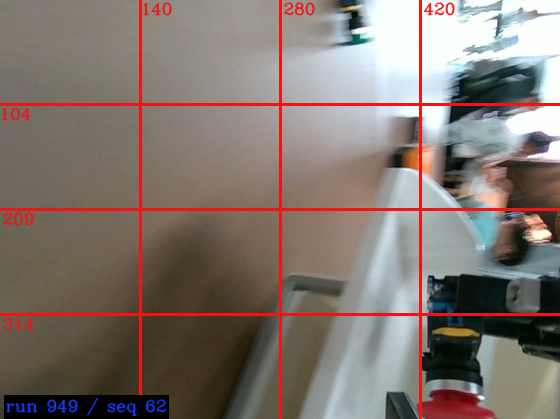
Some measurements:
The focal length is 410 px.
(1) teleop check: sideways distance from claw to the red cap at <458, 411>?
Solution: 118 millimetres to the right.
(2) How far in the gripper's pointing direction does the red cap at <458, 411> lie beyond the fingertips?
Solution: 98 millimetres.
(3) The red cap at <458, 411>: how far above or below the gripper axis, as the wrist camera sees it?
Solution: 53 millimetres down.
